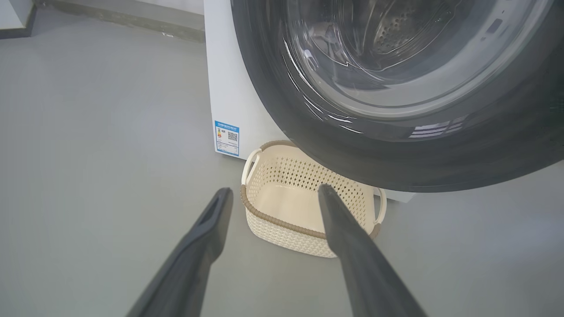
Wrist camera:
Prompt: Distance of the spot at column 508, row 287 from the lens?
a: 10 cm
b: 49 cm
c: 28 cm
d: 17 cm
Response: b

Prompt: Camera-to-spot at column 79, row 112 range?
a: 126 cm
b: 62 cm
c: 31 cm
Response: b

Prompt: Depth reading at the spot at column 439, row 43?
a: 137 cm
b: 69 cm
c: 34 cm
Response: c

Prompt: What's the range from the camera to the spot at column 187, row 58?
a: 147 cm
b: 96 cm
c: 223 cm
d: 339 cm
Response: b

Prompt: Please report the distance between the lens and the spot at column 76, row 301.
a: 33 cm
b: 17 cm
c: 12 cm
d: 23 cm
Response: a

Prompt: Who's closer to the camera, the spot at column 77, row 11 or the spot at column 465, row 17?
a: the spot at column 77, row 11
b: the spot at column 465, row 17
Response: b

